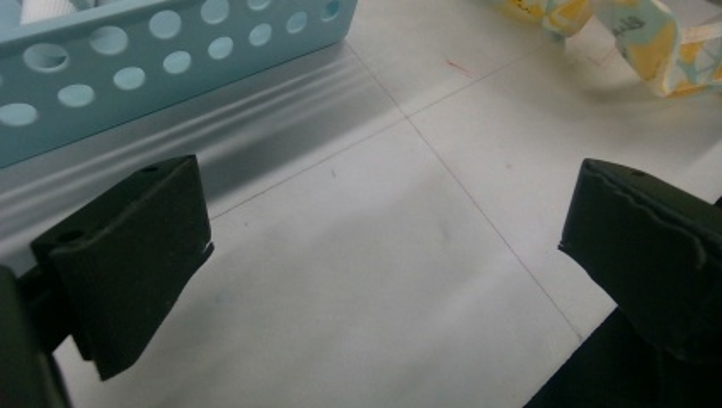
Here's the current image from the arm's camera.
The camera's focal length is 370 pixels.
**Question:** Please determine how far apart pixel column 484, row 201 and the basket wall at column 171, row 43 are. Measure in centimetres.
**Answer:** ~12.3 cm

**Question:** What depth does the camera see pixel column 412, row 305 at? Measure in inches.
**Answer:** ~5.0 in

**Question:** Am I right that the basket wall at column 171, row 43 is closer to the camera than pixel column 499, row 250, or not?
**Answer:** Yes

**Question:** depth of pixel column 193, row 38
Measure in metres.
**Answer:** ~0.114 m

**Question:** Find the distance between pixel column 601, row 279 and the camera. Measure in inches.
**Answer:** ~3.1 in

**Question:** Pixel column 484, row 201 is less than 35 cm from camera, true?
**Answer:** Yes

